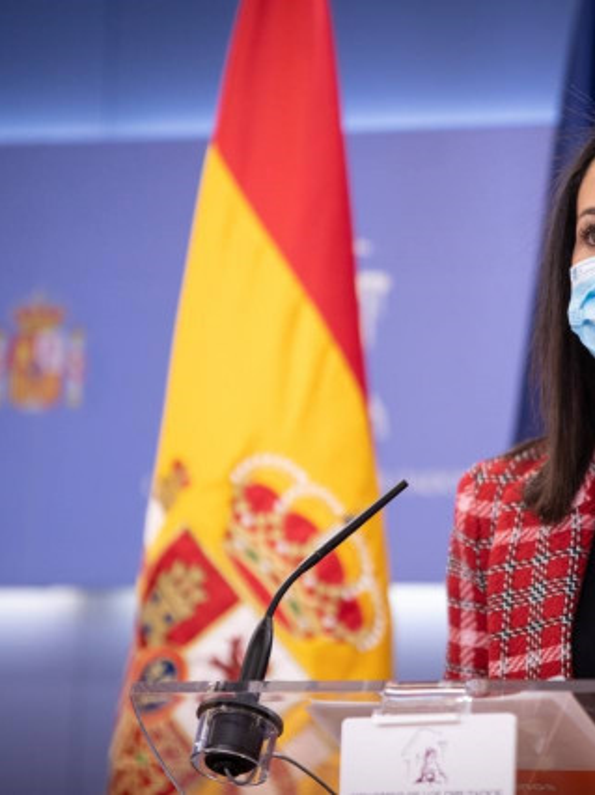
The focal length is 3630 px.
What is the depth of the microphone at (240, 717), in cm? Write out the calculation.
Edges: (397, 483), (249, 785)
True size across the view ≈ 22.8 cm
Size in the image = √((397 - 249)² + (785 - 483)²) = 336 px
Depth = focal length · true size / size in the image = 3630 · 22.8 / 336 = 246.3 cm
